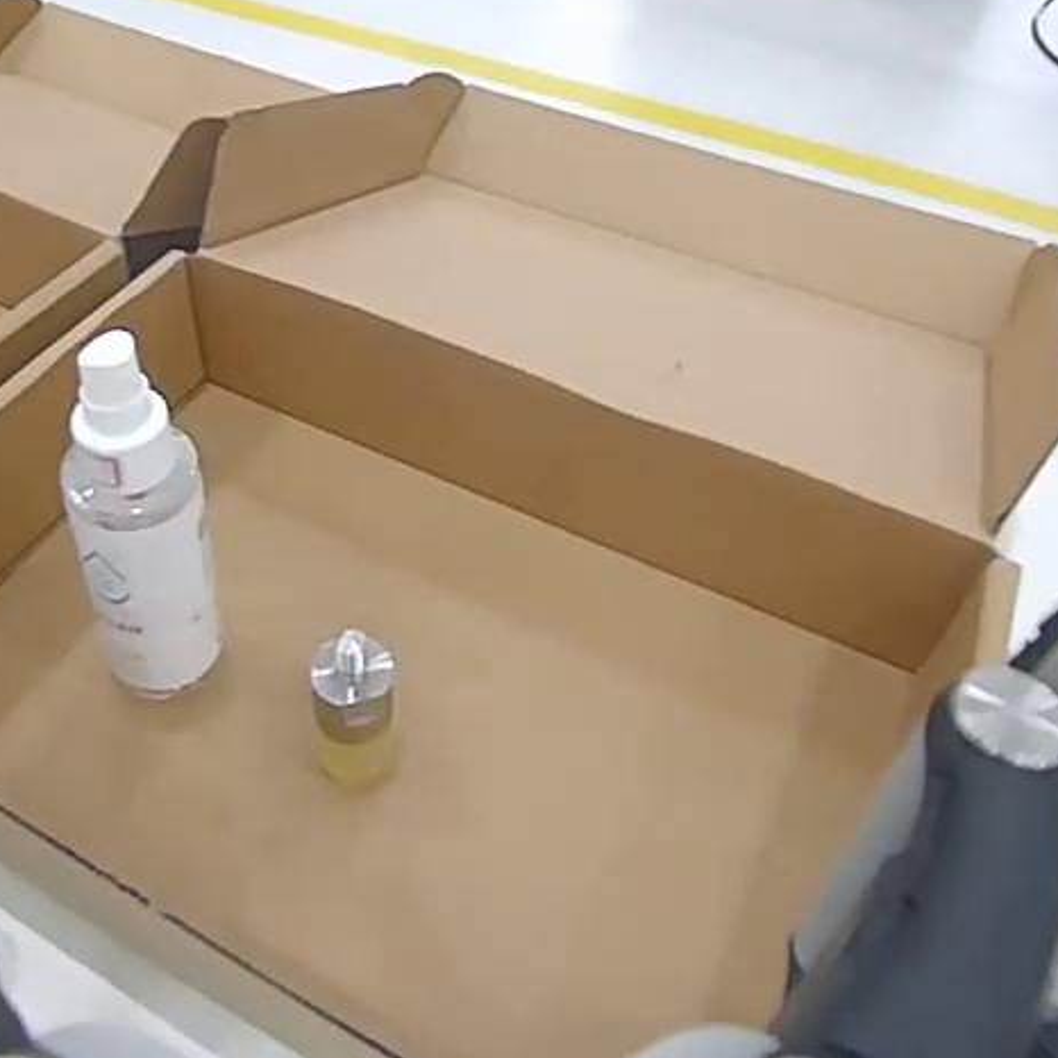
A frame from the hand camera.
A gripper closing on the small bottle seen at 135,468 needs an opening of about 4 centimeters.
